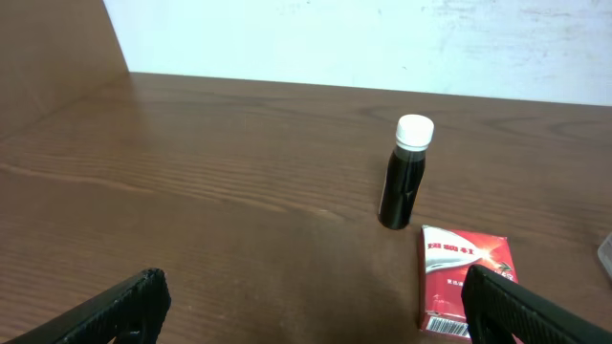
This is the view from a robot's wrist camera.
Imagine wiping the image blank with a sideways stroke beginning at the right border. Does the red box at pixel (453, 248) vanish ahead of the centre point? -> yes
Suppose the bottle at pixel (415, 125) gets flicked horizontally so it crosses the whole picture before leaving. Does it go right or left? -> left
